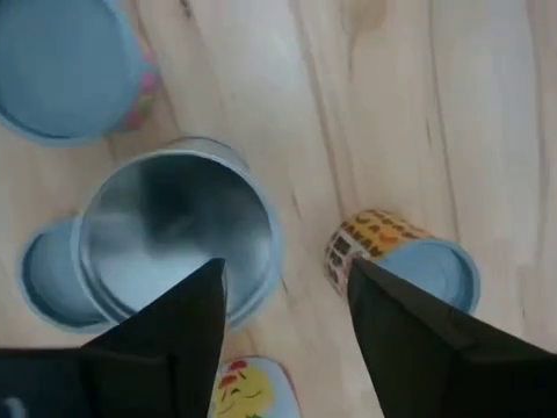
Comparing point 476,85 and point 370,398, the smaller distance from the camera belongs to point 476,85.
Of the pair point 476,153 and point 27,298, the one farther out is point 476,153.
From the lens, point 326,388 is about twenty-six centimetres away.
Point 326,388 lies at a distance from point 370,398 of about three centimetres.
